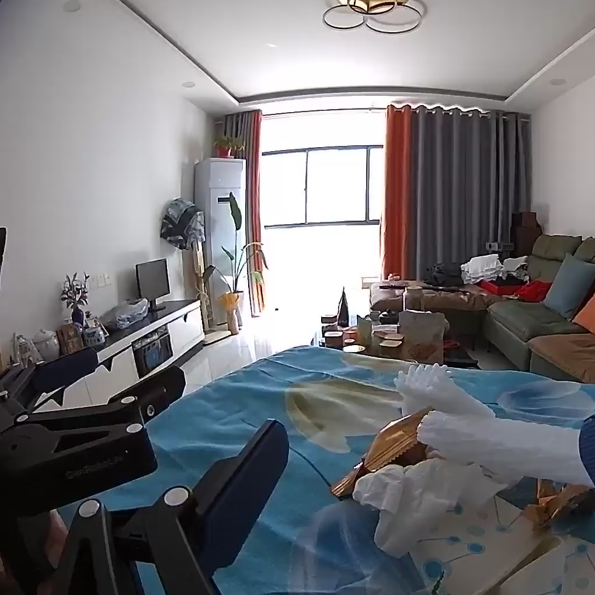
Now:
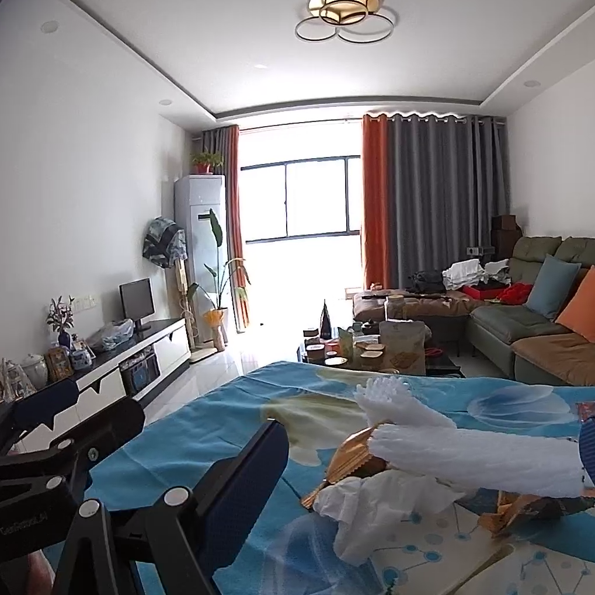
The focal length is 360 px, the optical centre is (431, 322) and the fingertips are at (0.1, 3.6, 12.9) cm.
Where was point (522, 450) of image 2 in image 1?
[565, 442]
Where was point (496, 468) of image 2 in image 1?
[543, 458]
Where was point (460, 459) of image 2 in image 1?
[509, 448]
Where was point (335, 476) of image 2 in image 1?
[375, 464]
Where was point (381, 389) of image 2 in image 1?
[422, 376]
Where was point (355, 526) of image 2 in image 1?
[400, 516]
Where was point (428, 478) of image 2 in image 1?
[474, 467]
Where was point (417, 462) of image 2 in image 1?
[465, 450]
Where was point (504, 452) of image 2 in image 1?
[549, 443]
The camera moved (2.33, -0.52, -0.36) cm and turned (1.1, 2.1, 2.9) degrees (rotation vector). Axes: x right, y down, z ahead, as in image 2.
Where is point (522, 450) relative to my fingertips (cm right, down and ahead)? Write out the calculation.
Match in image 1: (565, 442)
Lens distortion: too large to triangulate
Depth ≈ 18.2 cm
Right of the camera ≈ 4.9 cm
Down from the camera ≈ 6.9 cm
From the fingertips = (right, down, depth) − fingertips = (4.9, 6.9, 18.2) − (0.1, 3.6, 12.9) = (4.8, 3.3, 5.3) cm
Is that point where the fingertips would close? no
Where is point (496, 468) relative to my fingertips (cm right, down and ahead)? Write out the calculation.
Match in image 1: (543, 458)
Lens distortion: too large to triangulate
Depth ≈ 17.1 cm
Right of the camera ≈ 3.3 cm
Down from the camera ≈ 7.4 cm
From the fingertips = (right, down, depth) − fingertips = (3.3, 7.4, 17.1) − (0.1, 3.6, 12.9) = (3.2, 3.8, 4.2) cm
Is that point where the fingertips would close? no
